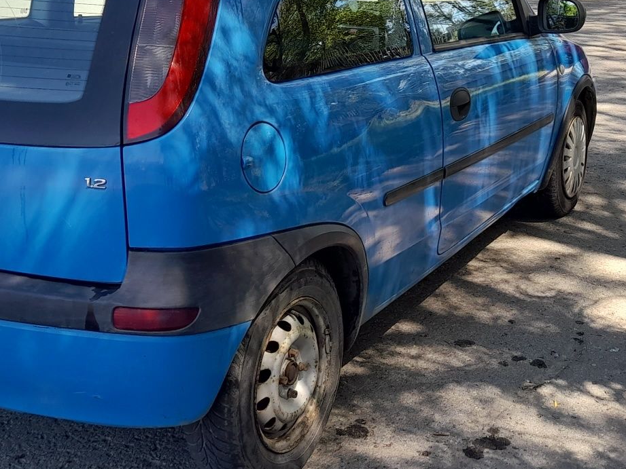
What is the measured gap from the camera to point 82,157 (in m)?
2.40

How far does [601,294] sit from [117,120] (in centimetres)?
268

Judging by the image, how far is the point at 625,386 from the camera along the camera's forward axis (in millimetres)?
3576

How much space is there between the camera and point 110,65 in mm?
2435

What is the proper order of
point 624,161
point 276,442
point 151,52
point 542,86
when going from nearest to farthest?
point 151,52 < point 276,442 < point 542,86 < point 624,161

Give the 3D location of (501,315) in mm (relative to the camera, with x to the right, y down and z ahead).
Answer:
(760, 322, 4165)

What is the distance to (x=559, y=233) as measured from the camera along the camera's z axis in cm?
520

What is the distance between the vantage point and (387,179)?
125 inches

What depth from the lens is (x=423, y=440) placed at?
3.22 meters

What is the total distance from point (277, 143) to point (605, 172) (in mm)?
4079

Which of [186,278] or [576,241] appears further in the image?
[576,241]

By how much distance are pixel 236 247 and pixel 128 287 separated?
11.4 inches

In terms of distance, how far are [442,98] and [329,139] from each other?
79 cm

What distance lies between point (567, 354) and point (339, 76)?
4.96ft

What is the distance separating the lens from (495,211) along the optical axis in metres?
4.31

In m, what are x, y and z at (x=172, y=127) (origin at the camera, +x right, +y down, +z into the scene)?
(-0.34, -0.26, 2.40)

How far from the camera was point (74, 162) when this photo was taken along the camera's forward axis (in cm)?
241

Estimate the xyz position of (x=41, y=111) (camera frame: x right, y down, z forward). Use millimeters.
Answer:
(-683, -308, 2462)

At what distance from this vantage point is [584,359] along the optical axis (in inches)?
149

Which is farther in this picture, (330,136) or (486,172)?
(486,172)

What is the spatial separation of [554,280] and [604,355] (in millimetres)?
788

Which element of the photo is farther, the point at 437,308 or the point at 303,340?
the point at 437,308

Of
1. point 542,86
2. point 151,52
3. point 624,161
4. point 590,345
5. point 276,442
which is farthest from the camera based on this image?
point 624,161
